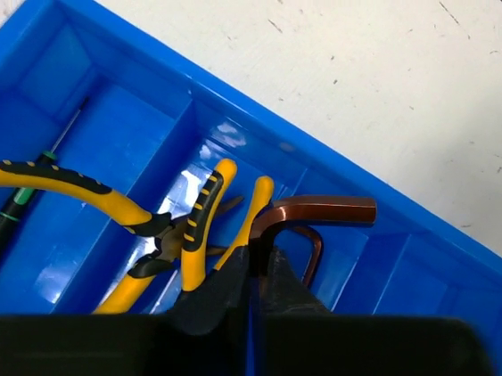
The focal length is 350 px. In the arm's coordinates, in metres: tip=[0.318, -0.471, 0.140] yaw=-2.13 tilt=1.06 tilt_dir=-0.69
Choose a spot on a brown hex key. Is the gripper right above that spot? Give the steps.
Brown hex key: at (325, 213)
Where the gripper would land: (261, 256)
Error right in the picture: about 0.016 m
Error up in the picture: about 0.014 m
Picture right, in the arm's axes = (cos(yaw), sin(yaw)) = (cos(-2.13), sin(-2.13)) = (-0.531, -0.848)
Picture up, in the arm's axes = (-sin(yaw), cos(yaw)) = (0.848, -0.531)
Move = error right * picture right + error up * picture up = 0.016 * (-0.531, -0.848) + 0.014 * (0.848, -0.531) = (0.003, -0.021) m
Target = tip + move = (0.318, -0.471) + (0.003, -0.021) = (0.321, -0.492) m
Distance to move = sqrt(0.003^2 + (-0.021)^2) = 0.021 m
Lined up (within 0.02 m)? 0.021 >= 0.02, so no
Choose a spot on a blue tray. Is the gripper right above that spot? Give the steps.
Blue tray: at (397, 218)
Where the gripper would land: (261, 256)
Error right in the picture: about 0.095 m
Error up in the picture: about 0.027 m
Picture right, in the arm's axes = (cos(yaw), sin(yaw)) = (cos(-2.13), sin(-2.13)) = (-0.531, -0.848)
Picture up, in the arm's axes = (-sin(yaw), cos(yaw)) = (0.848, -0.531)
Move = error right * picture right + error up * picture up = 0.095 * (-0.531, -0.848) + 0.027 * (0.848, -0.531) = (-0.028, -0.095) m
Target = tip + move = (0.318, -0.471) + (-0.028, -0.095) = (0.290, -0.566) m
Distance to move = sqrt((-0.028)^2 + (-0.095)^2) = 0.099 m
Lined up (within 0.02 m)? 0.099 >= 0.02, so no
